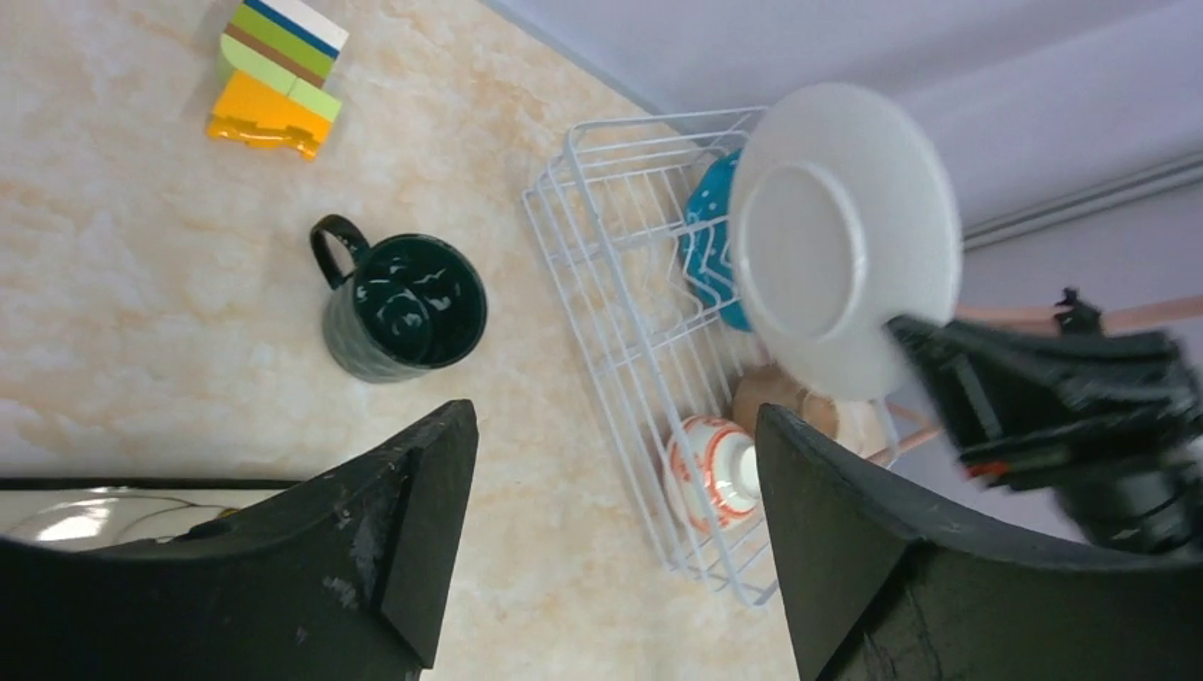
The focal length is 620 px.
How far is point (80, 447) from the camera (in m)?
0.333
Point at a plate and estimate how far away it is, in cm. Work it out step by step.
Pixel: (846, 223)
Edges: (845, 84), (845, 399)
Apparent size = 399 - 84 = 315 px
Real size: about 18.3 cm
Distance from the camera = focal length * real size / apparent size = 620 * 18.3 / 315 = 36.0 cm
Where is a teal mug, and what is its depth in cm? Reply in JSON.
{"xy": [407, 308], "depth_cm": 46.3}
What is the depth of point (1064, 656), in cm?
5.1
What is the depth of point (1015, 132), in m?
0.741
